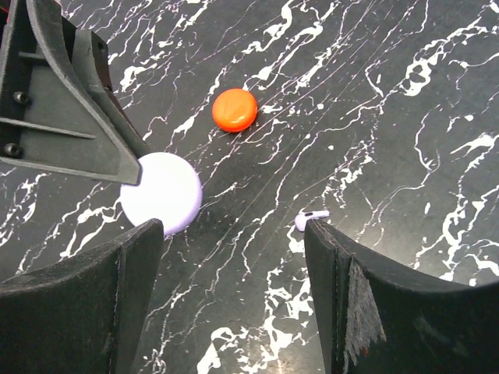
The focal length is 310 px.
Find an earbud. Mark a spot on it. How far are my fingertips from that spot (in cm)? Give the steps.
Where the fingertips would meet: pixel (233, 224), depth: about 14.9 cm
Earbud: pixel (299, 222), depth: about 28.4 cm
Forward = object depth - fingertip depth = 28.4 - 14.9 = 13.5 cm
Right of the fingertips: about 5.3 cm
Down from the fingertips: about 1.3 cm
Distance = sqrt(forward^2 + right^2 + down^2) = sqrt(13.5^2 + 5.3^2 + 1.3^2) = 14.6 cm
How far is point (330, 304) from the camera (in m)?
0.106
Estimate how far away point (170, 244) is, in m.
0.323
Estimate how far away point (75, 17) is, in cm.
48.3
